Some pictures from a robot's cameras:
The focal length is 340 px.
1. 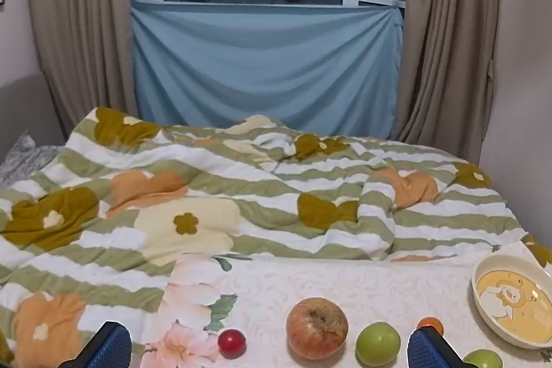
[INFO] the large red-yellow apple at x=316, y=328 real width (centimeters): 7.0
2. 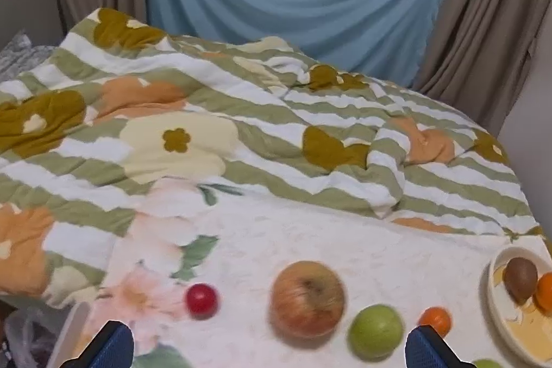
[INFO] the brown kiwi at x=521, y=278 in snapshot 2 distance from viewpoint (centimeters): 36.0
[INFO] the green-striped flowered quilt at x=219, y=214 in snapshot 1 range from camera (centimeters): 87.6
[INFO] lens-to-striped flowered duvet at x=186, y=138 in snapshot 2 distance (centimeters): 73.5
